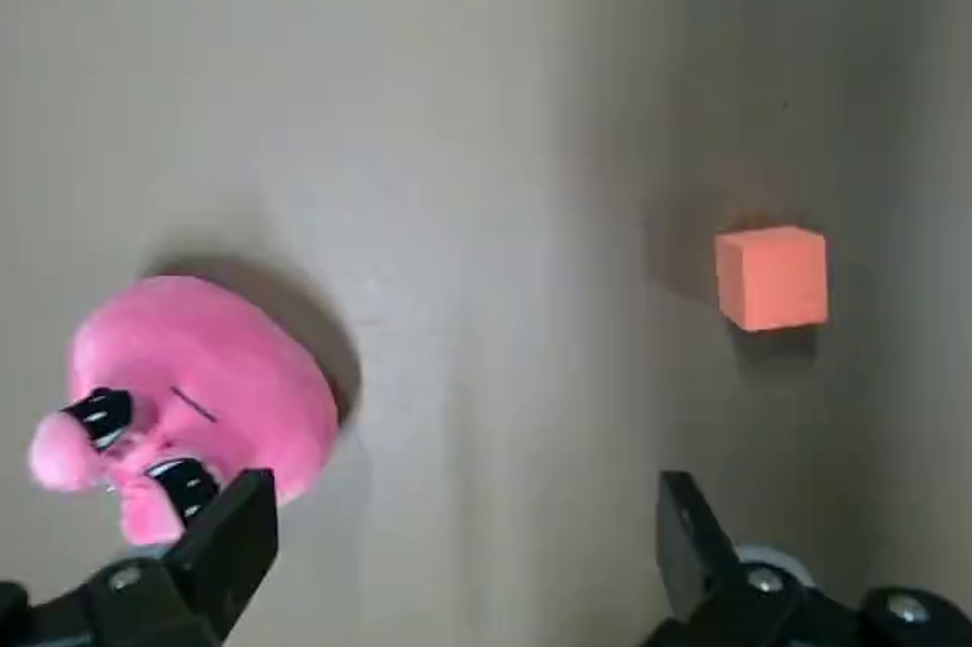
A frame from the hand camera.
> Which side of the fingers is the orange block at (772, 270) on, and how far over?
About 0.191m right.
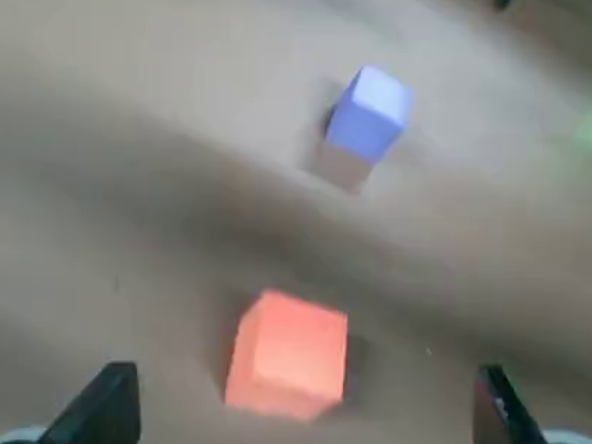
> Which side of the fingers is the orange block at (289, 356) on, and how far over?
About 0.028m left.
